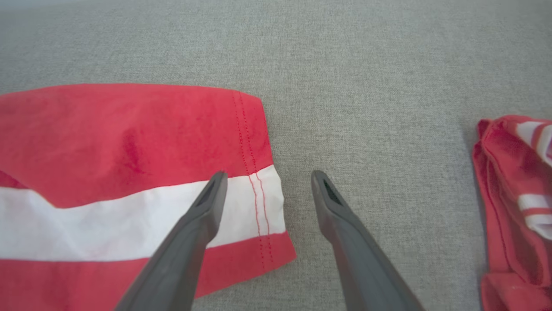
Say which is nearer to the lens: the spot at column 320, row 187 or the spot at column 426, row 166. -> The spot at column 320, row 187.
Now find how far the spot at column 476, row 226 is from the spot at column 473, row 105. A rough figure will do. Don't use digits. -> Eight centimetres.
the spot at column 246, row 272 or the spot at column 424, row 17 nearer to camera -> The spot at column 246, row 272.
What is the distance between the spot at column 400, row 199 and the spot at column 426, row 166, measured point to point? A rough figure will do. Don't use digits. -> Three centimetres.
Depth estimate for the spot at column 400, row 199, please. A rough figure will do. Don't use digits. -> Thirteen centimetres.
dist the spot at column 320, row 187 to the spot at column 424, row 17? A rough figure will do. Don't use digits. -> Nineteen centimetres.
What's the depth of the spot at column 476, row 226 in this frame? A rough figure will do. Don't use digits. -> Twelve centimetres.
